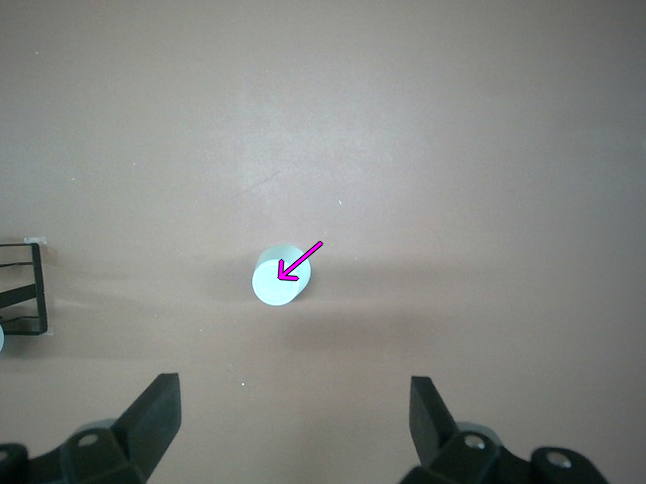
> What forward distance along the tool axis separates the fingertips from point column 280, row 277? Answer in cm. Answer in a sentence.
Depth-wise, along the approach, point column 280, row 277 lies in front of the fingers by 30.1 cm.
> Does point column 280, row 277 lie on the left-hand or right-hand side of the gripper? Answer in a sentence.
To line up with point column 280, row 277, the gripper must shift left.
